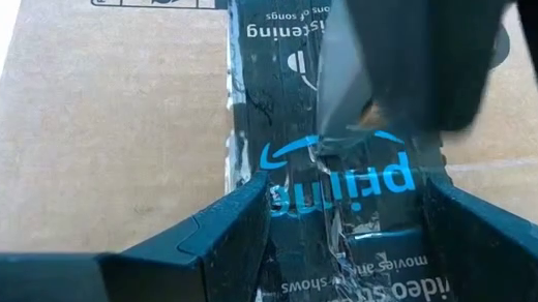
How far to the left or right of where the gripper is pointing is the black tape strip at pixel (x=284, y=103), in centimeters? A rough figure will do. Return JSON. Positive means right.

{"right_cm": -2}

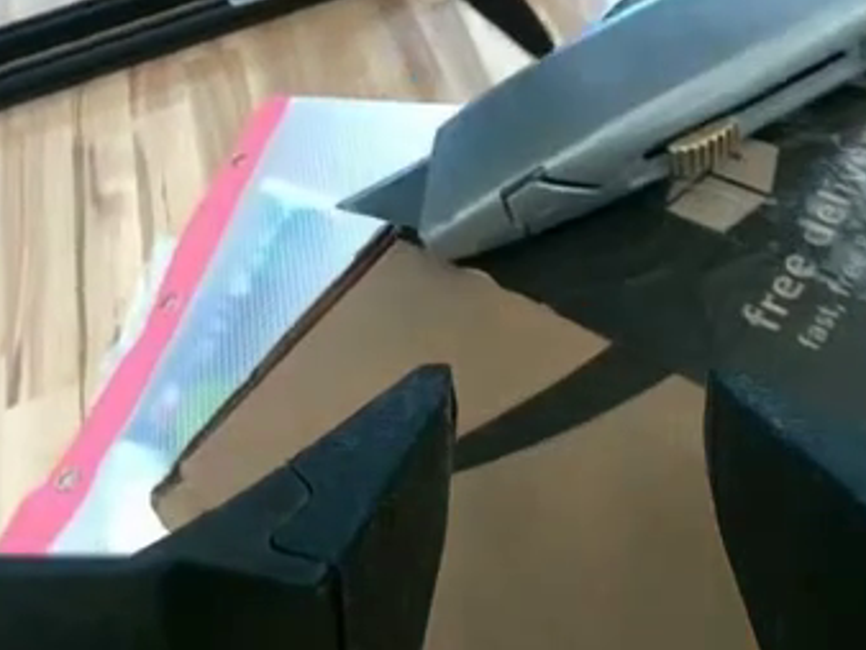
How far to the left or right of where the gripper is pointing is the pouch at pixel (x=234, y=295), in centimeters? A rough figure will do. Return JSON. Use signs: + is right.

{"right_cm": -17}

